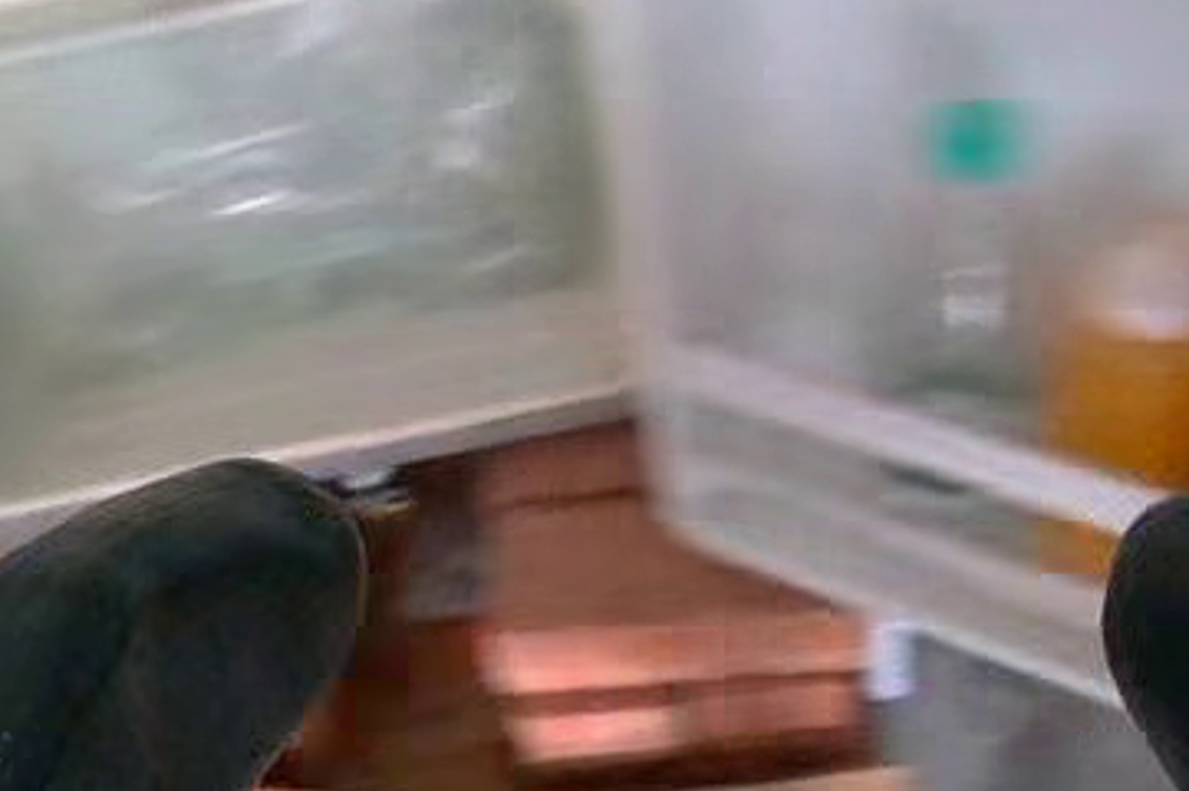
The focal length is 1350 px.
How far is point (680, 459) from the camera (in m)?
0.648
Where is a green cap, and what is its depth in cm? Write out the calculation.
Position in the image: (983, 136)
Endpoints: (933, 141), (1025, 141)
Span in pixels = 1025 - 933 = 92 px
Actual span ≈ 3.4 cm
Distance from the camera = focal length * actual span / span in pixels = 1350 * 3.4 / 92 = 49.9 cm
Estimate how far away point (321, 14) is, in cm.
69.8
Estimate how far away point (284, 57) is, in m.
0.720
